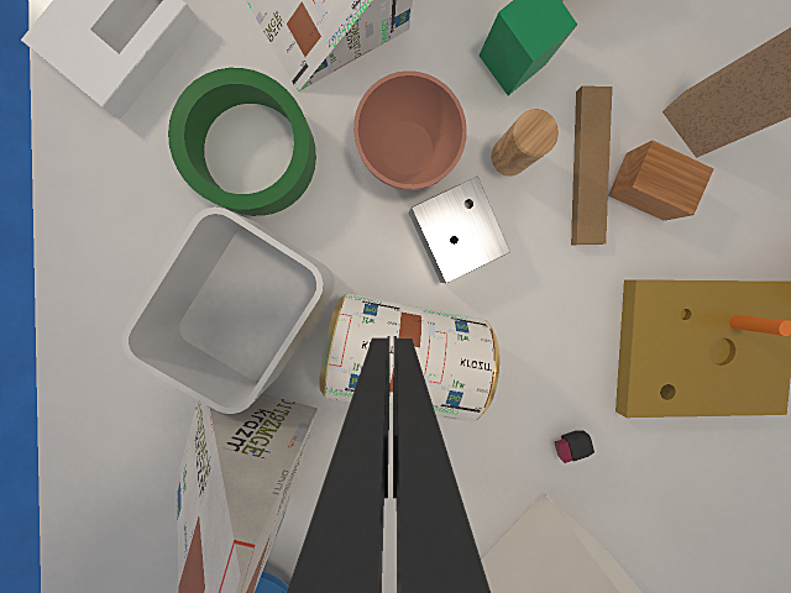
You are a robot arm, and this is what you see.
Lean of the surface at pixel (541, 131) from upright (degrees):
90
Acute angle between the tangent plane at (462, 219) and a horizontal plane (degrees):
0
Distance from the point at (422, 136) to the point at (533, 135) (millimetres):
83
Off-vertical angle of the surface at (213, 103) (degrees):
0
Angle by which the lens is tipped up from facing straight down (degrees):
5
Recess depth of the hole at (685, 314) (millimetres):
5
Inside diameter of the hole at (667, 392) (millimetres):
14
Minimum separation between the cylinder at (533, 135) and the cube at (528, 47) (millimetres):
32
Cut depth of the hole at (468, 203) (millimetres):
10
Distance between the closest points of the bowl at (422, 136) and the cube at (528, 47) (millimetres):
53
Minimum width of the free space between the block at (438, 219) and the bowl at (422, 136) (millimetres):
8
